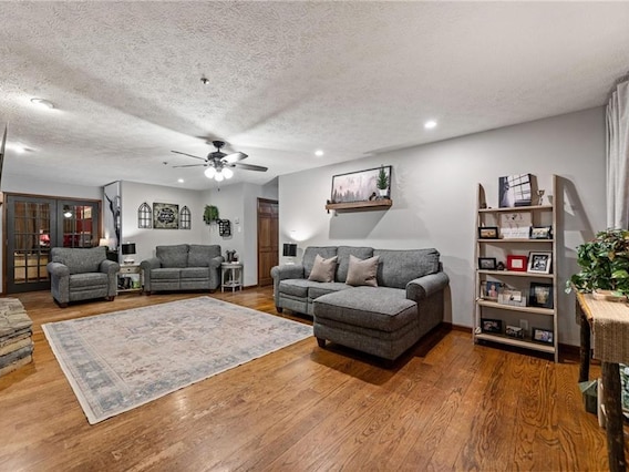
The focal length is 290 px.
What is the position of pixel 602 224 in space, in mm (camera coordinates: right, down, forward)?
(2787, -114, 2944)

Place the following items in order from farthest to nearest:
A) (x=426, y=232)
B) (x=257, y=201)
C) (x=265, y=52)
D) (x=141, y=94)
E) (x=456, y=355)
(x=257, y=201), (x=426, y=232), (x=456, y=355), (x=141, y=94), (x=265, y=52)

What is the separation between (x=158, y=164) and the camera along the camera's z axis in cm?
491

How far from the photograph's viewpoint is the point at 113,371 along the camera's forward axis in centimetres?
243

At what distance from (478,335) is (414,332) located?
0.81 metres

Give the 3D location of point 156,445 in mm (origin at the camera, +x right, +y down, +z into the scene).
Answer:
(-905, 1197, 1605)

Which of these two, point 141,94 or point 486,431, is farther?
point 141,94

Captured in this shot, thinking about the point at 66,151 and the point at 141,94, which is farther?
the point at 66,151

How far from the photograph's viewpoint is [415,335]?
9.83 feet

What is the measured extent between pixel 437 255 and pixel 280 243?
10.2 feet

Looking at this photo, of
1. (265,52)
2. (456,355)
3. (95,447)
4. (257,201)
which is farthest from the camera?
(257,201)

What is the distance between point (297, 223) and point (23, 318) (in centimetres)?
395

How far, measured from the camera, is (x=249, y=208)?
21.7ft

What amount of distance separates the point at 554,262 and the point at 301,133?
2.97m

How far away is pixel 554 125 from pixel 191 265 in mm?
6433

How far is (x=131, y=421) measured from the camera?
5.91 ft

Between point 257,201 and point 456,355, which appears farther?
point 257,201

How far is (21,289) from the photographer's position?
5.77m

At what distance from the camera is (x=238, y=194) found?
6.64 meters

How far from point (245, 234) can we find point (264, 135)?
331cm

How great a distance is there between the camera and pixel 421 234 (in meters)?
4.07

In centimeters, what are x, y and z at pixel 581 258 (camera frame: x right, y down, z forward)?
(195, 17, 221)

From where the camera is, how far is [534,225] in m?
3.25
